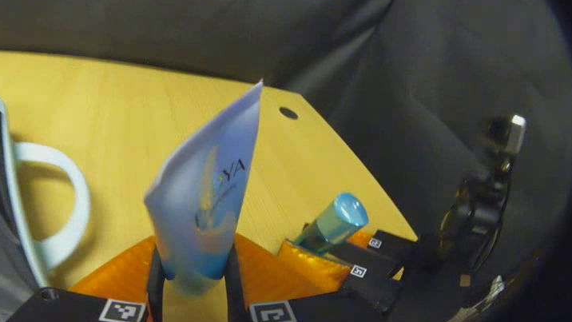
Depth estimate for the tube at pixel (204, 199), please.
Somewhere near 8.1 centimeters.
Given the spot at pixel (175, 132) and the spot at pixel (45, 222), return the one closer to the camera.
The spot at pixel (45, 222) is nearer the lens.
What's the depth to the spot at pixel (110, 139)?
29.3 centimeters, roughly.
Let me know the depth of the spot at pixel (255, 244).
It's roughly 13.2 centimeters from the lens.
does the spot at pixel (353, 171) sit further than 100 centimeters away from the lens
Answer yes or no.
No
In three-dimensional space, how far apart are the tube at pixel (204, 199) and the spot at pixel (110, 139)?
Roughly 30.5 centimeters in a straight line.
